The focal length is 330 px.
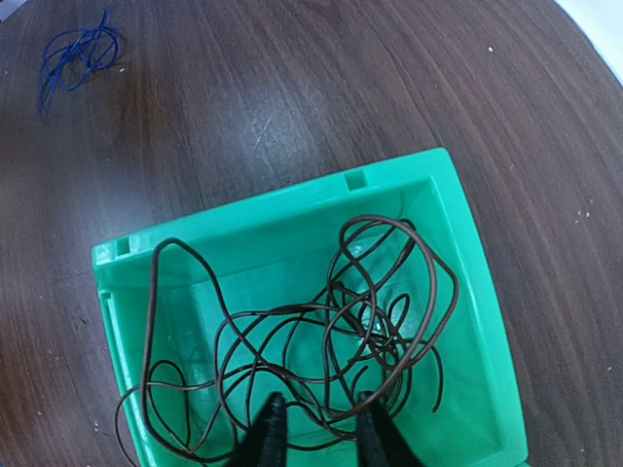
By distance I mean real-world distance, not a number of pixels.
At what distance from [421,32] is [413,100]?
2.74 inches

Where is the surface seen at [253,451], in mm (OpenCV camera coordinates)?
(-15, 51, 64)

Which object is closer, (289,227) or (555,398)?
(289,227)

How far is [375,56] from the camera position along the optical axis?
0.686ft

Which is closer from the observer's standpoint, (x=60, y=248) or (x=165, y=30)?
(x=60, y=248)

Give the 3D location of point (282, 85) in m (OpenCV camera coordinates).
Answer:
(-0.023, -0.099, 0.209)

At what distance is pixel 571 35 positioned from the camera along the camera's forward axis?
209 millimetres

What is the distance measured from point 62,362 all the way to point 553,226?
13.91 inches

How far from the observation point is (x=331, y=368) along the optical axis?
0.167 metres

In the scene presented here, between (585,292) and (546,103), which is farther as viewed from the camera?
(546,103)

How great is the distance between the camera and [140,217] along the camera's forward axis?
0.644 ft

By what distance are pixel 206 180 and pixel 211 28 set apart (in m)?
0.140

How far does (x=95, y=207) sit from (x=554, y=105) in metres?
0.349

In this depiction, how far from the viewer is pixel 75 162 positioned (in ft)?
0.693

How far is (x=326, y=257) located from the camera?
0.179m

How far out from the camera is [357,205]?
115 mm

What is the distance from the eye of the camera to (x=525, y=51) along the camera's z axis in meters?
0.205
